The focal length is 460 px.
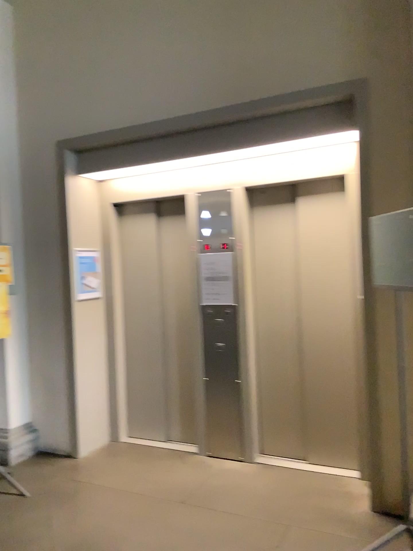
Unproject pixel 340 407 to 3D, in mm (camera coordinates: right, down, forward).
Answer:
(1015, 1038, 3465)

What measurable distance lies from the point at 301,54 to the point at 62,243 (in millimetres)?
2404

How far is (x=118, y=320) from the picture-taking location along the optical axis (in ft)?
14.1

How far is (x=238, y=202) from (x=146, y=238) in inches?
39.4

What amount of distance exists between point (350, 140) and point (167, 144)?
1.36 metres

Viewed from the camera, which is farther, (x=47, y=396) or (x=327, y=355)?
(x=47, y=396)

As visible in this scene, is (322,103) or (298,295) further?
(298,295)

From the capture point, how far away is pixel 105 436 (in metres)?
4.18

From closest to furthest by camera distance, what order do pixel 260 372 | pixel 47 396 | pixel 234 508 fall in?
pixel 234 508, pixel 260 372, pixel 47 396

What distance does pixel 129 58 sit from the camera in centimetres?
360

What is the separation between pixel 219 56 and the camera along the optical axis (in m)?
3.27

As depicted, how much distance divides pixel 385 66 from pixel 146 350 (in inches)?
115

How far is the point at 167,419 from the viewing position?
4.17m

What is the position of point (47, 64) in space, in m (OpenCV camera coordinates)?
(-1.37, -1.77, 3.96)

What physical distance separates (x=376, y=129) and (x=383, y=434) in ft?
6.20

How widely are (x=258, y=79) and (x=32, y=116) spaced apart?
2.09 metres

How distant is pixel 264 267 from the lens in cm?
369

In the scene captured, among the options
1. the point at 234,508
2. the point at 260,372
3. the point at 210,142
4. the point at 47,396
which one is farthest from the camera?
the point at 47,396

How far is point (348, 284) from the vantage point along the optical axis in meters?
3.42

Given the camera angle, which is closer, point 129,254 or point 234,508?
point 234,508

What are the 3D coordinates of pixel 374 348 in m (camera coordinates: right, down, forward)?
(1.06, 0.50, 2.88)

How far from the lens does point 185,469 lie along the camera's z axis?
355 centimetres

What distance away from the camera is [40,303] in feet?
13.2
